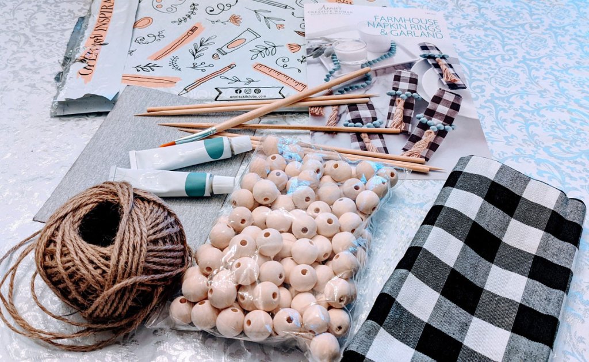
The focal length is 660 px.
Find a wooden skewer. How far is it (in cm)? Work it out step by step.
Pixel: (290, 126)
Endpoints: (160, 123), (400, 130)
Apparent span = √((400 − 160)² + (130 − 123)²) = 240 px
True span ≈ 19.7 cm
Distance = focal length × true span ÷ apparent span = 660 × 19.7 ÷ 240 = 54.2 cm
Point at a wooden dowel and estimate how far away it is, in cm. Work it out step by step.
Pixel: (249, 102)
Endpoints: (147, 110), (377, 95)
Apparent span = √((377 − 147)² + (110 − 95)²) = 230 px
True span ≈ 19.1 cm
Distance = focal length × true span ÷ apparent span = 660 × 19.1 ÷ 230 = 54.8 cm
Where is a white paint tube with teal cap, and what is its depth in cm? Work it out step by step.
Pixel: (174, 182)
Endpoints: (108, 176), (232, 188)
Apparent span = √((232 − 108)² + (188 − 176)²) = 125 px
True span ≈ 9.0 cm
Distance = focal length × true span ÷ apparent span = 660 × 9.0 ÷ 125 = 47.5 cm
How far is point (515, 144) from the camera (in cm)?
54.6
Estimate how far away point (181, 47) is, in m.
0.612
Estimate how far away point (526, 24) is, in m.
0.676
